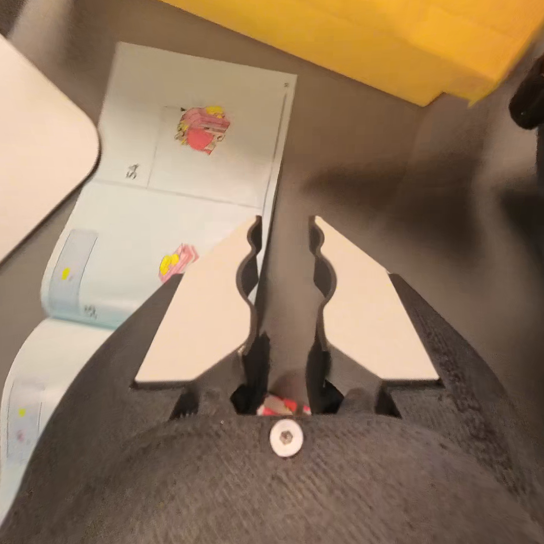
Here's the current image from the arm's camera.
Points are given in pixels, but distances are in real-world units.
Straight-line distance, the spot at pixel [353, 313] to the spot at pixel [180, 532]: 58 millimetres.
As the crow flies, the spot at pixel [482, 395] to the spot at pixel [491, 248] is 162 millimetres.
Measured from the camera, the spot at pixel [353, 313] is 81 millimetres away.
